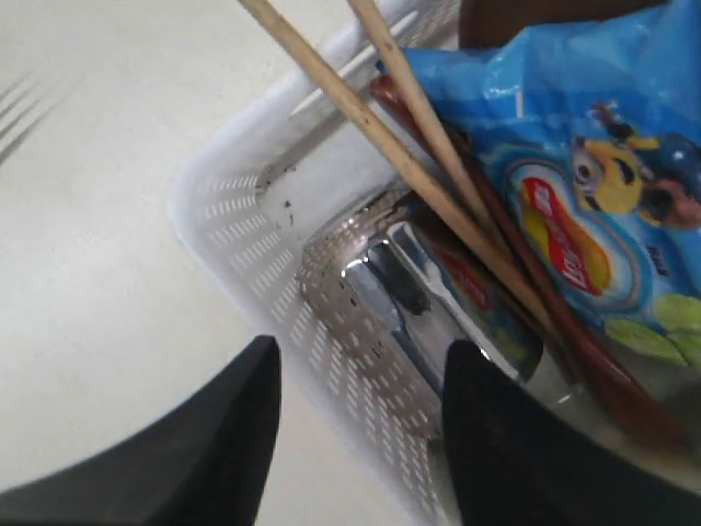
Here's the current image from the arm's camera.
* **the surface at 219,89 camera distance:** 23.3 centimetres
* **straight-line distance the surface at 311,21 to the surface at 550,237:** 13.4 centimetres
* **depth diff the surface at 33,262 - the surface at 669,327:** 8.5 centimetres
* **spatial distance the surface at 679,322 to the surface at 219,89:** 19.0 centimetres
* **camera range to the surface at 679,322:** 15.3 centimetres
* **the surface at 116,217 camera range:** 24.0 centimetres
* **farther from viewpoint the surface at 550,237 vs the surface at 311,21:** the surface at 311,21
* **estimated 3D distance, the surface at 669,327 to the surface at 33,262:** 24.8 centimetres
